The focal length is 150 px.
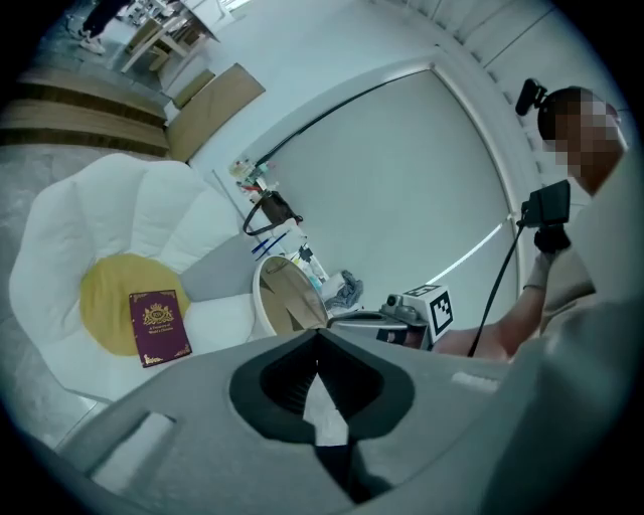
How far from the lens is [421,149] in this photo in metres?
1.007

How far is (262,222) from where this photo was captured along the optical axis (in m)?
1.084

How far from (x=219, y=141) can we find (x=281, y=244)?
1.027 m

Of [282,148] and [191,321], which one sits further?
[282,148]

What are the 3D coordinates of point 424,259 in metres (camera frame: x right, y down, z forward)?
(0.915, 0.027, 1.211)

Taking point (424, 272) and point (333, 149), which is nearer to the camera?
point (333, 149)

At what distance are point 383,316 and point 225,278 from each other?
0.628 metres

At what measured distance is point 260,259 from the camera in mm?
1128

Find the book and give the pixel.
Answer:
(159, 327)

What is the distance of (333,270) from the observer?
1.329m

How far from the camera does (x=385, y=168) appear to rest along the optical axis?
109.0 centimetres

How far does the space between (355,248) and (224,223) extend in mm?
977

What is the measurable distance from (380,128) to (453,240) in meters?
1.186

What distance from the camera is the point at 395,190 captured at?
3.679 ft

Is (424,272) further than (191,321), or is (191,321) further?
(424,272)

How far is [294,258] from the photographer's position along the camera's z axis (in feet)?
3.784

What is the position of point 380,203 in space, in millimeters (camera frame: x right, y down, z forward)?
(483, -429, 1160)

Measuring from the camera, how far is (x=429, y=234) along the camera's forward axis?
1.162 meters
